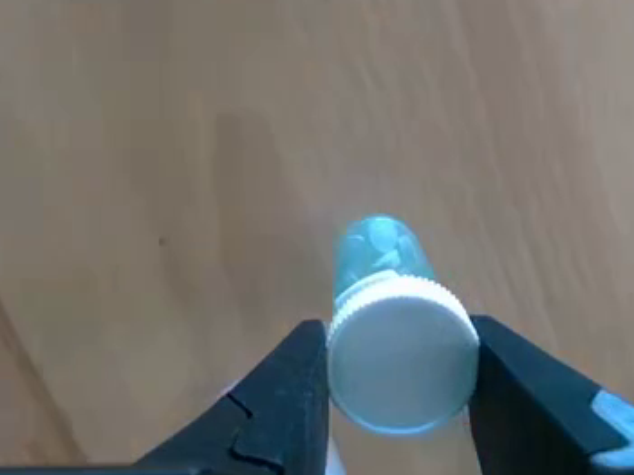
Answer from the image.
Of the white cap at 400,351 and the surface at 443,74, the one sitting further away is the surface at 443,74.
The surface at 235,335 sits 31.2cm from the camera.
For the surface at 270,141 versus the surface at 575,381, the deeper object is the surface at 270,141.
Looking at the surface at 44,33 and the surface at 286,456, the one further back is the surface at 44,33.
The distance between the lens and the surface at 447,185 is 16.2cm.
